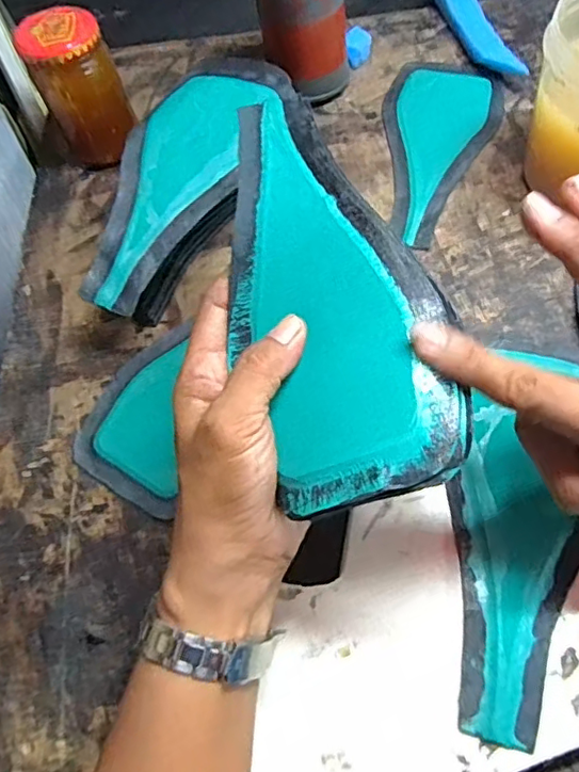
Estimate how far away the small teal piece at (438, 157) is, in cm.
50.3
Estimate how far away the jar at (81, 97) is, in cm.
46.9
